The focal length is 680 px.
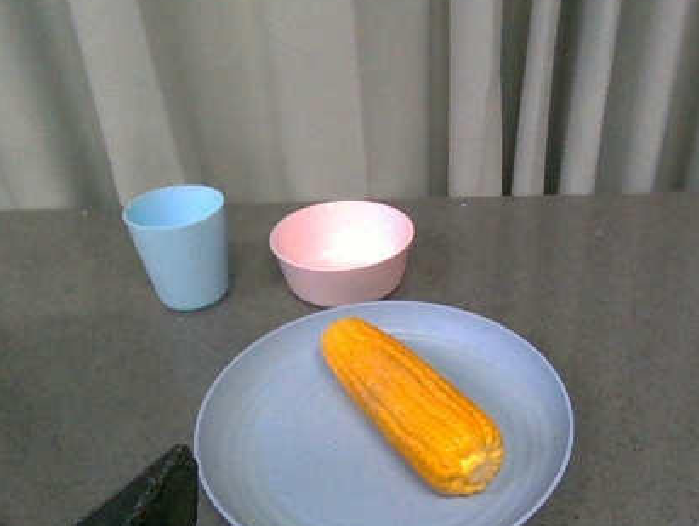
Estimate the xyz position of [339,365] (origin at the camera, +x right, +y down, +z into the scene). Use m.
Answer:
(-0.006, 0.066, 0.439)

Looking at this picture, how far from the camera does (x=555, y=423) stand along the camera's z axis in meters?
0.391

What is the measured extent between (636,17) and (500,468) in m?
0.463

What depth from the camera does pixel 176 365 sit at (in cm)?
50.8

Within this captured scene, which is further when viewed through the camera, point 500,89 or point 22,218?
point 22,218

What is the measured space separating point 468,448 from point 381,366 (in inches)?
3.21

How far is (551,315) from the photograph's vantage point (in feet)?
1.730

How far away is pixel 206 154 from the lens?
0.741 meters

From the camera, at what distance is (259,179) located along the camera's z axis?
752 millimetres

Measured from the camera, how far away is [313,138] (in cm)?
69.5

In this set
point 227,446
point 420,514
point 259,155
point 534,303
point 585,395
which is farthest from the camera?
point 259,155

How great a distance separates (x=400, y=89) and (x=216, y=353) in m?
0.324

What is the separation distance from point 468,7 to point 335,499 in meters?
0.446

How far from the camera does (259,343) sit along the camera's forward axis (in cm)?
46.8

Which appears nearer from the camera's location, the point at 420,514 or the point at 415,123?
the point at 420,514

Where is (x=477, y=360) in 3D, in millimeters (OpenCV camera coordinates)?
(89, 67, 462)

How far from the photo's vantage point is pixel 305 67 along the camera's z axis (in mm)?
654

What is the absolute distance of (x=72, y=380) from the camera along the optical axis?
50.1 centimetres

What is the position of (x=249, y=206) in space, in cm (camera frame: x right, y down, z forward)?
(-10.6, -6.0, 75.1)

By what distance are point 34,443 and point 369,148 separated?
409mm

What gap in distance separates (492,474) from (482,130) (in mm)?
399

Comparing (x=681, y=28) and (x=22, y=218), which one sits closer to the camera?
(x=681, y=28)

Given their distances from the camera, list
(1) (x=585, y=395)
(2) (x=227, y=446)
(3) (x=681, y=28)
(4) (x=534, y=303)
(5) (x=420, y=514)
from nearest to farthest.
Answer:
(5) (x=420, y=514), (2) (x=227, y=446), (1) (x=585, y=395), (4) (x=534, y=303), (3) (x=681, y=28)
